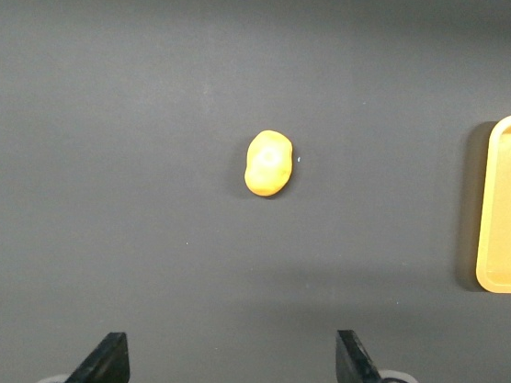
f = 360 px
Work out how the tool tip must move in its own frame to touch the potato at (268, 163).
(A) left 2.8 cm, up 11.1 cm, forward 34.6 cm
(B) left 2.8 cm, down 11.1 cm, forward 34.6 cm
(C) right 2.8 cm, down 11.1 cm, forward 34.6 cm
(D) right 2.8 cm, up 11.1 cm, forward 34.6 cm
(D)
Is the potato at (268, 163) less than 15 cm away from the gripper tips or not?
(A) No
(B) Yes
(A)
